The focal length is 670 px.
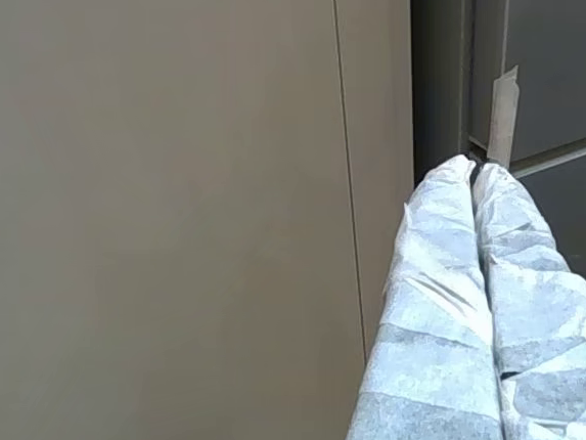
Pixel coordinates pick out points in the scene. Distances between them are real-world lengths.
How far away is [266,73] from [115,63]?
0.376ft

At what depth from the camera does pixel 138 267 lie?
24.66 inches

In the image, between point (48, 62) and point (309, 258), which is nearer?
point (48, 62)

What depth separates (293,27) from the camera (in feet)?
1.778

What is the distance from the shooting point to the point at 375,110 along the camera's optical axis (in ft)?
2.014

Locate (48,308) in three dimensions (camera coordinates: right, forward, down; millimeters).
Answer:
(-207, 621, 77)

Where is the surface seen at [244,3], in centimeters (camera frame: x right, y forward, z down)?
(-3.5, 51.9, -16.3)

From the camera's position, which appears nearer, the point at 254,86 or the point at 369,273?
the point at 254,86

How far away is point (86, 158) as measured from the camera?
551 mm

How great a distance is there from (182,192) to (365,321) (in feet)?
0.914

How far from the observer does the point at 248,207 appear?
62.6 cm

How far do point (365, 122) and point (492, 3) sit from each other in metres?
0.166

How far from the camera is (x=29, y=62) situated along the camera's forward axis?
1.633 ft

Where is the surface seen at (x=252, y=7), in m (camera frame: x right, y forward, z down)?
(-0.030, 0.523, -0.161)

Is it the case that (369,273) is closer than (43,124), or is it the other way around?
(43,124)

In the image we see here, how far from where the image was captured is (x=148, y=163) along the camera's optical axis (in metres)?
0.571

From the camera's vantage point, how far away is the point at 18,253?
58.0cm

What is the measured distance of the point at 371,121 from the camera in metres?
0.619

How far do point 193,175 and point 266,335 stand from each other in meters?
0.219

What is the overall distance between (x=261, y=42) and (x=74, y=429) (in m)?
0.435

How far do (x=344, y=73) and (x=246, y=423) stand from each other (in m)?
0.436
